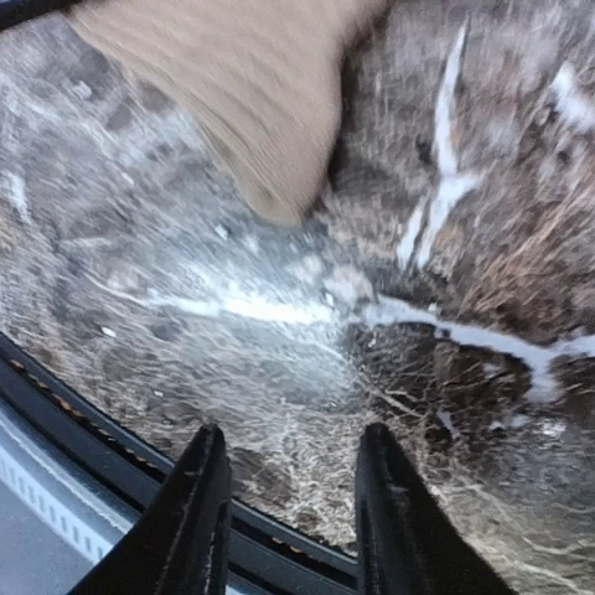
Prompt: Pulling a blind down over this picture from the top, which disappears first: the bare marble near <484, 294> or the tan ribbed sock near <253, 65>?
Response: the tan ribbed sock

Prompt: If the tan ribbed sock near <253, 65> tows the bare marble near <484, 294> behind it, which way is the pair heading in the image, left or right?
Response: left

Prompt: If the bare marble near <484, 294> were shoved to the right across the picture, would it head toward the middle or the edge?
Response: the edge

